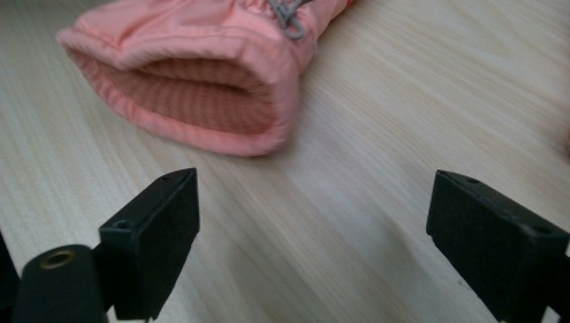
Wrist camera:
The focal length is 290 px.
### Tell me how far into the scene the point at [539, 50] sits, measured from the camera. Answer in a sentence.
Relative to the camera, the point at [539, 50] sits at a depth of 15.2 cm.

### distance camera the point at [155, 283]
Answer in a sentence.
The range from the camera to the point at [155, 283] is 6.6 cm.

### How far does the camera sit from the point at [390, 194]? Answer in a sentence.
From where the picture was taken, the point at [390, 194] is about 12.4 cm away.

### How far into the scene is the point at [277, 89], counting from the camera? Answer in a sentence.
The point at [277, 89] sits 10.7 cm from the camera.

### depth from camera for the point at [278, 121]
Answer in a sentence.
Along the camera's viewing axis, the point at [278, 121] is 11.8 cm out.

